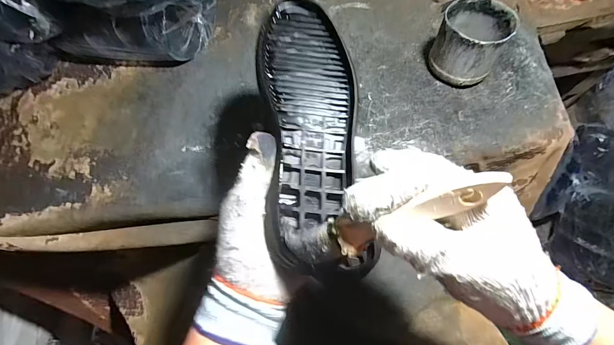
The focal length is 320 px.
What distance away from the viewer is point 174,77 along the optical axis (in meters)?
0.529

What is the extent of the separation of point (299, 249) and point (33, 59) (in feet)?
1.779

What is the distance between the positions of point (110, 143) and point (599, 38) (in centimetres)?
100.9

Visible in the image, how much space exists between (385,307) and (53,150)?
52.4 cm

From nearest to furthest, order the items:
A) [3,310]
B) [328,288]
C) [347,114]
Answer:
[347,114], [328,288], [3,310]

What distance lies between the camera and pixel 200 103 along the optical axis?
0.507 m

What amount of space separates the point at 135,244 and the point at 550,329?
0.458 metres

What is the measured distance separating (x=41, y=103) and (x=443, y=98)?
0.633 meters

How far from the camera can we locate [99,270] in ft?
1.809

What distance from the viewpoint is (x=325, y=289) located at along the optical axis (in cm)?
41.7

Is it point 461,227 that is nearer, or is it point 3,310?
point 461,227

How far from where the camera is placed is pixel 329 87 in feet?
1.053

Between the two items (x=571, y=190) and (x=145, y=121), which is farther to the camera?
(x=571, y=190)

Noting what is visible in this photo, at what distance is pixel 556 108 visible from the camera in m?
0.454

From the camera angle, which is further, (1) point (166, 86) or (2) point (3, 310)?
(2) point (3, 310)

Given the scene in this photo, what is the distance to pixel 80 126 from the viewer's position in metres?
0.505

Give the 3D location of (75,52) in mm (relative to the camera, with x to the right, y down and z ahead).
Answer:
(-380, -198, 534)

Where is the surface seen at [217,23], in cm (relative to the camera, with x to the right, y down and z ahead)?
(-15.9, -26.9, 57.4)

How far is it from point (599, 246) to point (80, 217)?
43.16 inches

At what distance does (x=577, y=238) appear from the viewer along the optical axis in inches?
31.90

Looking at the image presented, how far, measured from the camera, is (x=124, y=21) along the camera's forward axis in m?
0.495

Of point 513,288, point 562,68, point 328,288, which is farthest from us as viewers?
point 562,68

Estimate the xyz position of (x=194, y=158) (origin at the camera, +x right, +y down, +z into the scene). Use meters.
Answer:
(-0.160, -0.020, 0.464)
